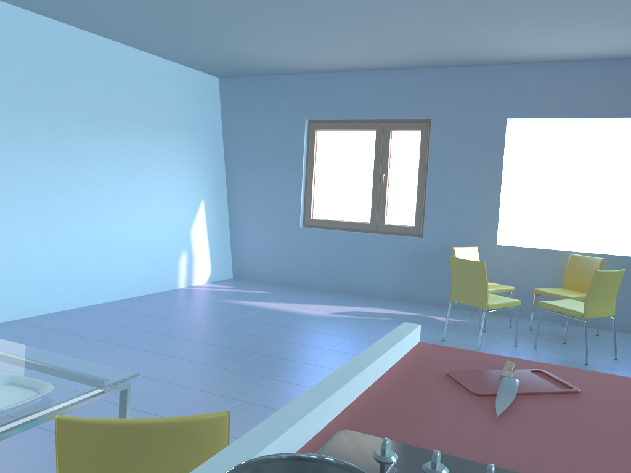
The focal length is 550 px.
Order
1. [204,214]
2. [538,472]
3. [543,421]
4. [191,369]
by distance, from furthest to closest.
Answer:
[204,214], [191,369], [543,421], [538,472]

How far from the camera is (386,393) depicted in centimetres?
116

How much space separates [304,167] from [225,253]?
1469mm

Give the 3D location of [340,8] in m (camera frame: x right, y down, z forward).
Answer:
(0.18, -1.67, 4.01)

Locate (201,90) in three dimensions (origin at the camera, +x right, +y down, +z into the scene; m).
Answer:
(-1.36, -1.74, 6.51)

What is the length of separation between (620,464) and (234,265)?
244 inches

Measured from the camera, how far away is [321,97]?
626cm

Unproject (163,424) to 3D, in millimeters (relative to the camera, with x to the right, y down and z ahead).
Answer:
(-305, 377, 1097)

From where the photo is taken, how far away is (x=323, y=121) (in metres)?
6.35

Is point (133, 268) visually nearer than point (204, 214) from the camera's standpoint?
Yes

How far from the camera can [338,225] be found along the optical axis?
6.32 m

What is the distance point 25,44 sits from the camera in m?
4.42

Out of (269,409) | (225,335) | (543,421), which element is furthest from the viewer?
(225,335)

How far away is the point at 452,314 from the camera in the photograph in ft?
18.0

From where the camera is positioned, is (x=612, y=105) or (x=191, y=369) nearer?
(x=191, y=369)

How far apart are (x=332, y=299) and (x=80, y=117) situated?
3056 millimetres

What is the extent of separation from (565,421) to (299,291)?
208 inches

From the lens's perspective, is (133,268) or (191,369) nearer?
(191,369)

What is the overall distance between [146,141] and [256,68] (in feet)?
4.95

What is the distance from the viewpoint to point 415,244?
5890mm

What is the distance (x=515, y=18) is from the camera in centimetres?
402

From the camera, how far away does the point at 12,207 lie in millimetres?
4281

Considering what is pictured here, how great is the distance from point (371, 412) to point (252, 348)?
3.00m
